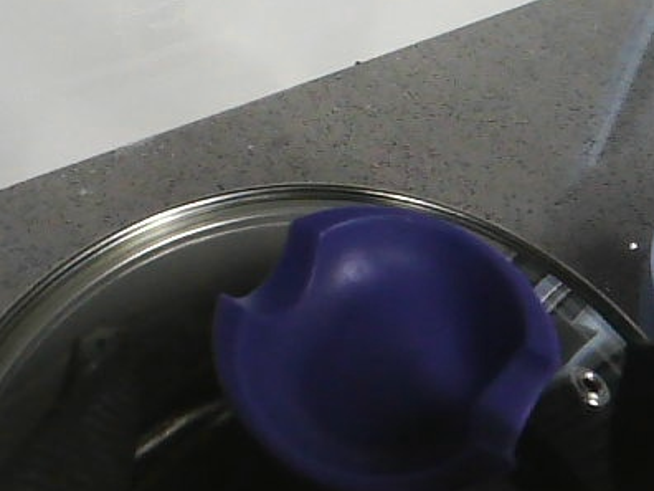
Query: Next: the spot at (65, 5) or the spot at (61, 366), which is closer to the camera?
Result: spot at (61, 366)
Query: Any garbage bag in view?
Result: No
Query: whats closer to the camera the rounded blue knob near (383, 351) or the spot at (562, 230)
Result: rounded blue knob near (383, 351)
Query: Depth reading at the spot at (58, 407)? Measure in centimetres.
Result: 9.2
